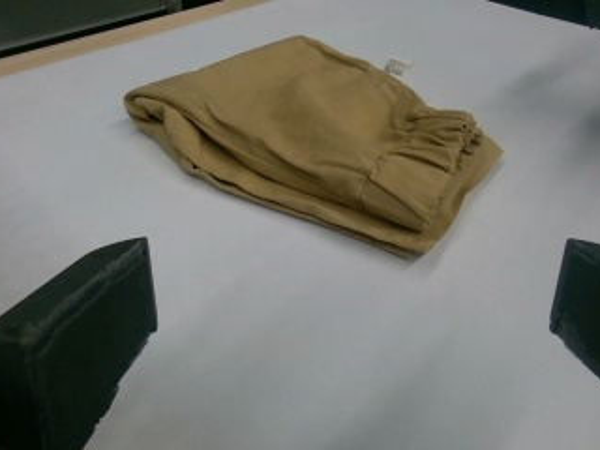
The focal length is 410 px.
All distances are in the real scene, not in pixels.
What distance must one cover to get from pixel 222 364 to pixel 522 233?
181 millimetres

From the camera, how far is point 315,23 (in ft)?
1.503

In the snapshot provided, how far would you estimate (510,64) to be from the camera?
0.388m

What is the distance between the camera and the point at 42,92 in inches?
13.37

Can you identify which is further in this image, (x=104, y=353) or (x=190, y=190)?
(x=190, y=190)

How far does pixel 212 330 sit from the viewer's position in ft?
0.612

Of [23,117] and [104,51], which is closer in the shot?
[23,117]

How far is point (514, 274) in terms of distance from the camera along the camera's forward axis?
210 millimetres

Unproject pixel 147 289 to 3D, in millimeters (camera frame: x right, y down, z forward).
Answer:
(-32, 13, 86)

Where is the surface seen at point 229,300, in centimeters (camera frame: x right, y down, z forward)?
(-3.4, 3.7, 19.9)

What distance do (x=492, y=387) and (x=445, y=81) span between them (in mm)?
285

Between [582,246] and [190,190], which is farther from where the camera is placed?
[190,190]

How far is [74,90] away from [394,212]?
0.948 ft

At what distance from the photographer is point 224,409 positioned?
16.2 cm

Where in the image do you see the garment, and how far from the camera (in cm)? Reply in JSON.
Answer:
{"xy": [323, 132], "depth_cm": 24.1}

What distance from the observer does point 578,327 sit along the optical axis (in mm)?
72

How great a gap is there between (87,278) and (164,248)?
0.156m

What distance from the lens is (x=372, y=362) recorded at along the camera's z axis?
176 millimetres
